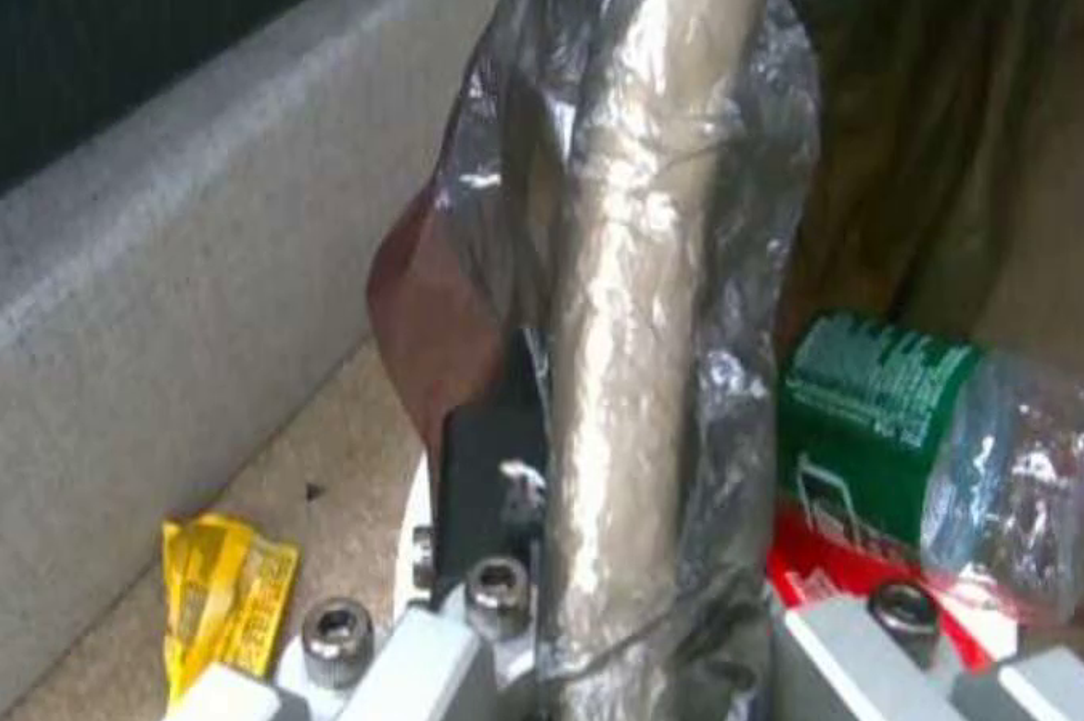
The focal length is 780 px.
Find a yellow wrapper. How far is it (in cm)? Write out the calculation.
Pixel: (228, 593)
Opposite edges: (166, 609), (290, 607)
Size in the image = √((290 - 166)² + (609 - 607)²) = 124 px
True size ≈ 6.1 cm
Distance = focal length · true size / size in the image = 780 · 6.1 / 124 = 38.4 cm
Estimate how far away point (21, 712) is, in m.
0.400
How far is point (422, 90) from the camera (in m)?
0.358
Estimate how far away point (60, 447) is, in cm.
31.5
